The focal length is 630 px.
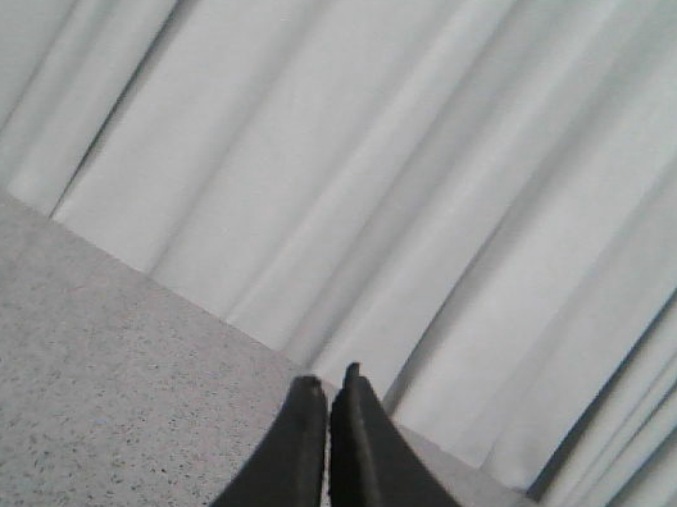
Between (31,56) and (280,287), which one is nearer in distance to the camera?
(31,56)

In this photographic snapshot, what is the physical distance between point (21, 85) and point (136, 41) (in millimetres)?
107

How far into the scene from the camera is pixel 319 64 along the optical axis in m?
0.61

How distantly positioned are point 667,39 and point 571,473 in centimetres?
51.6

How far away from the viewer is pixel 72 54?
55.1 centimetres

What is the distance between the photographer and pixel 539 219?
0.68 metres

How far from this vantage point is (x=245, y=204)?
63.2 cm

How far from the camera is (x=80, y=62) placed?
55.1 centimetres

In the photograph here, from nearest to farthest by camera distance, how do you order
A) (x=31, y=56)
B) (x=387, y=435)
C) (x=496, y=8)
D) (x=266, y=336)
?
1. (x=387, y=435)
2. (x=31, y=56)
3. (x=496, y=8)
4. (x=266, y=336)

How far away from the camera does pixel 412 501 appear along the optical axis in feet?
0.25

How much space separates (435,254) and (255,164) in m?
0.20

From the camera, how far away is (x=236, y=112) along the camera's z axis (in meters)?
0.59

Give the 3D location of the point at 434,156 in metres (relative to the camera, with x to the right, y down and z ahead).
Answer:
(0.099, -0.101, 0.655)

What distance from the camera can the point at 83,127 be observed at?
562 millimetres

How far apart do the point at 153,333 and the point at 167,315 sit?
46mm

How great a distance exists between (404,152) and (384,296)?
0.493 feet

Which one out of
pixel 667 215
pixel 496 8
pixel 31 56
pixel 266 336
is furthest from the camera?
pixel 667 215

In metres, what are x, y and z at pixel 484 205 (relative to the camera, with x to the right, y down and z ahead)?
(0.150, -0.050, 0.652)

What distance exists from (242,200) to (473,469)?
41.7 centimetres

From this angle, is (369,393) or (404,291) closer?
(369,393)

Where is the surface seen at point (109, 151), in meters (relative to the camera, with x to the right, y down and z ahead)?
(-0.207, -0.092, 0.572)

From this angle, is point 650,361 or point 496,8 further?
point 650,361

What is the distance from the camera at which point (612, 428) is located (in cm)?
77.9
